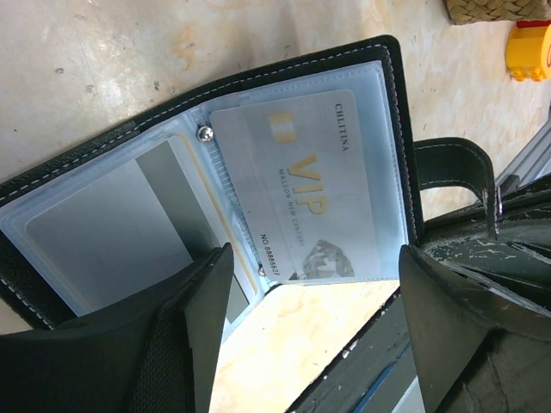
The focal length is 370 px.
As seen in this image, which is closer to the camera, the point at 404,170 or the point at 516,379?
the point at 516,379

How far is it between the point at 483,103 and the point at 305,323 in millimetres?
261

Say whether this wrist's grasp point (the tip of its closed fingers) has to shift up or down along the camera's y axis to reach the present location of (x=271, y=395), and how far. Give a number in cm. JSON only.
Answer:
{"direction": "down", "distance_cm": 9.0}

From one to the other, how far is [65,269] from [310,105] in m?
0.093

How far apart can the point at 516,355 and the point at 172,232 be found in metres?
0.113

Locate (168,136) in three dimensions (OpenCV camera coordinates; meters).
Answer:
(-0.037, -0.024, 0.133)

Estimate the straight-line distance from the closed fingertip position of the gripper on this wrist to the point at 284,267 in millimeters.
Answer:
24

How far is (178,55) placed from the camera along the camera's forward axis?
0.440 ft

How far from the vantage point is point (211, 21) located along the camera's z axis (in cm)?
13.9

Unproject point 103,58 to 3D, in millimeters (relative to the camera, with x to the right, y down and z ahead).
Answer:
(-52, -46, 119)

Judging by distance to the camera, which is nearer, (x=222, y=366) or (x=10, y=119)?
(x=10, y=119)

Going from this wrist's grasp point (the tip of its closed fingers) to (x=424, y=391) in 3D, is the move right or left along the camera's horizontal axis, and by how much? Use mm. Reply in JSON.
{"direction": "right", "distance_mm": 30}

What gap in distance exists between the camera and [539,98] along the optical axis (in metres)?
0.440

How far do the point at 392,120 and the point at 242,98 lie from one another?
0.054m

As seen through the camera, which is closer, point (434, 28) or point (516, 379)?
point (516, 379)

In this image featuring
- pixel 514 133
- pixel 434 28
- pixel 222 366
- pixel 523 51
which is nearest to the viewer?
pixel 222 366

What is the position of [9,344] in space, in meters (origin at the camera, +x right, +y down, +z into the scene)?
(-0.031, 0.016, 0.047)

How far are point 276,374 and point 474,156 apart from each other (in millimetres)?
160

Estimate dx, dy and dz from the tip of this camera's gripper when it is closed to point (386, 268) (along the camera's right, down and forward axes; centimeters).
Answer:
(3.2, 0.7, 0.8)

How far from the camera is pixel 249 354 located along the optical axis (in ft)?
0.640

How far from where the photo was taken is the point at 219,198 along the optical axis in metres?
0.152

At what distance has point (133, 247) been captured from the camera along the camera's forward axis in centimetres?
13.1

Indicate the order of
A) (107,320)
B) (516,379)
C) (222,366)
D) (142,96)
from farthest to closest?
(222,366) → (142,96) → (107,320) → (516,379)

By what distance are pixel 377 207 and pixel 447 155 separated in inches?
1.29

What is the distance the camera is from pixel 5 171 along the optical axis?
111 millimetres

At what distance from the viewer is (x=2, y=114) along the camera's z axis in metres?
0.107

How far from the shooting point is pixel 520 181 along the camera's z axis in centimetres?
45.5
